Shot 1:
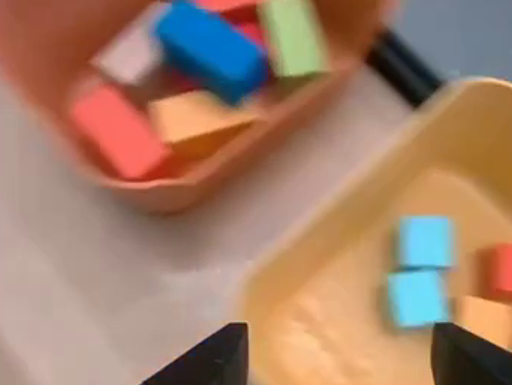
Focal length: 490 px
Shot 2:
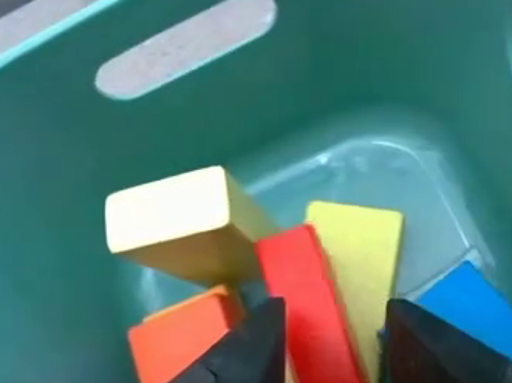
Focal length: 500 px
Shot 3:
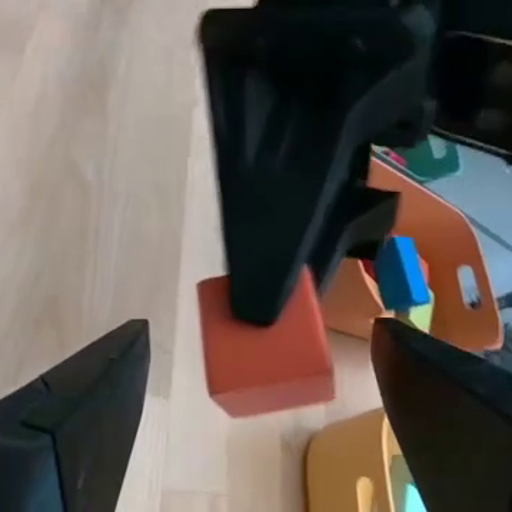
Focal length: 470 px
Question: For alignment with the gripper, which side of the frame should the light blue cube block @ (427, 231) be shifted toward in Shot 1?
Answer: Left.

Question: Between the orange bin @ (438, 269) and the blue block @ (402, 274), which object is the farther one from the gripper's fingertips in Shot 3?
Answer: The orange bin.

